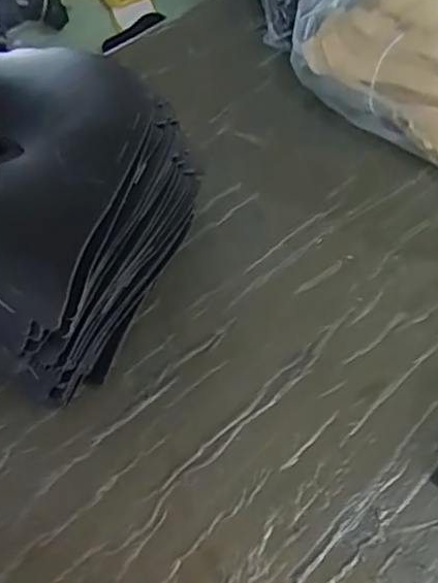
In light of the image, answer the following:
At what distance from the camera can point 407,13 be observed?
1.856 feet

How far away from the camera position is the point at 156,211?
455 millimetres

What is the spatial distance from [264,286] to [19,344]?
0.683 feet

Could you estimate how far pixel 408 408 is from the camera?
409 mm

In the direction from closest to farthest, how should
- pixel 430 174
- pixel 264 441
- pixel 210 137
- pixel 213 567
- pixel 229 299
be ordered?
pixel 213 567, pixel 264 441, pixel 229 299, pixel 430 174, pixel 210 137

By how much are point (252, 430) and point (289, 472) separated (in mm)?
41

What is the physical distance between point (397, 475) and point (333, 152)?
1.125 feet

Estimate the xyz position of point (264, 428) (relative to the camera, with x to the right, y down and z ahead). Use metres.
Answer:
(0.032, 0.096, 0.413)

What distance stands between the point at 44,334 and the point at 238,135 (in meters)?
0.335

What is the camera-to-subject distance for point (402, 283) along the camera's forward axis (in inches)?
19.01

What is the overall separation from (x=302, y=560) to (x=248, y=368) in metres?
0.144

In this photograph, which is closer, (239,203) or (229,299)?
(229,299)

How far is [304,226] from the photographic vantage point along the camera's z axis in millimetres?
532

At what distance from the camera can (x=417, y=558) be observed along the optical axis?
34.4 centimetres

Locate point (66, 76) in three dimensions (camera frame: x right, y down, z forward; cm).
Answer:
(-11.1, -15.6, 46.1)

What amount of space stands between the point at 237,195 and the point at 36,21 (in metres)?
0.488

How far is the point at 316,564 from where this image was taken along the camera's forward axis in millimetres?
349

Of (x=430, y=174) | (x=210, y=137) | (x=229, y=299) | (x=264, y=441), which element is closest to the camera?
(x=264, y=441)

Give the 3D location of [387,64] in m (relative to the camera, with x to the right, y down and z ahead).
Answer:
(0.156, -0.208, 0.568)

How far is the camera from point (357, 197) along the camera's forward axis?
0.545 m

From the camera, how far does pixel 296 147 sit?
1.998 ft

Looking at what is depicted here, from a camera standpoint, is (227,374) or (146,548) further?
(227,374)

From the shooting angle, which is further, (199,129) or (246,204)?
(199,129)
